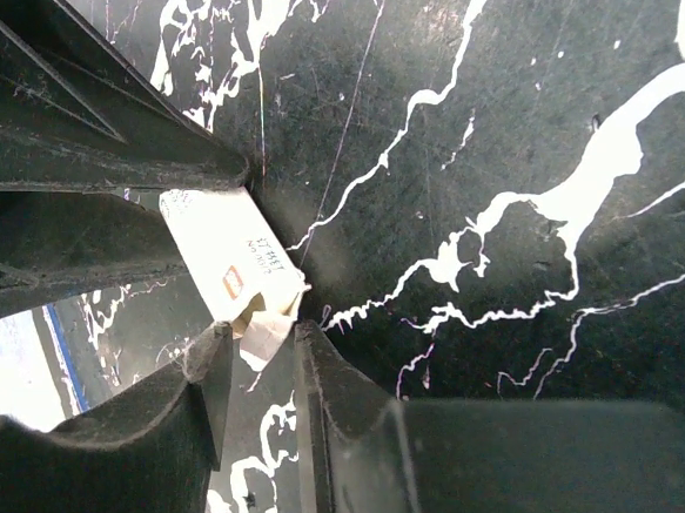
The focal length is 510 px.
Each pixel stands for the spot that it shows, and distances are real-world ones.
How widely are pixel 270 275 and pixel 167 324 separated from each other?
10.0cm

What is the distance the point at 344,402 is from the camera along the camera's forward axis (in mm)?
84

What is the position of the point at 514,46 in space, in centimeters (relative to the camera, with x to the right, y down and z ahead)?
(3.1, -3.9, 9.9)

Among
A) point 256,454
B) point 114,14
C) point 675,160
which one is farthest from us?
point 114,14

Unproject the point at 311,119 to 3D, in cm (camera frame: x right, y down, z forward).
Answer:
(-0.9, -3.7, 13.8)

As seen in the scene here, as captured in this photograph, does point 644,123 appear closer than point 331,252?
Yes

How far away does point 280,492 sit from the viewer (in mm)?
178

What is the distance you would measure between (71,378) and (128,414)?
0.33 m

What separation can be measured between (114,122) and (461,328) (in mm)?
104

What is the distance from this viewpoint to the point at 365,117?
0.411 feet

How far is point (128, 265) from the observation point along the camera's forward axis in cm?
15.7

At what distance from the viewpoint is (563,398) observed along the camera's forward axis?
4.02 inches

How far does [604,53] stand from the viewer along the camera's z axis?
89 mm

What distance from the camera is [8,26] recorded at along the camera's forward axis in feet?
0.43

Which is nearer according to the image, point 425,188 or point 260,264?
point 425,188

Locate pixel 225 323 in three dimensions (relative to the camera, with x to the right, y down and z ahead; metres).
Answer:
(-0.033, 0.019, 0.141)

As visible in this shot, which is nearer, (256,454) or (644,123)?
(644,123)

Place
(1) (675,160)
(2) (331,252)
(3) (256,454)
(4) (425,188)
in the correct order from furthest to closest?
1. (3) (256,454)
2. (2) (331,252)
3. (4) (425,188)
4. (1) (675,160)

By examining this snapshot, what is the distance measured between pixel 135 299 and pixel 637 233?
217 mm

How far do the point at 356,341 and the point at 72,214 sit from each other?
0.339 feet

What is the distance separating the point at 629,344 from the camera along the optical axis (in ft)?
0.30

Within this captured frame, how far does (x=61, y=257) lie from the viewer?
148 mm

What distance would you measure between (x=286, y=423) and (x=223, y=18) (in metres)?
0.13
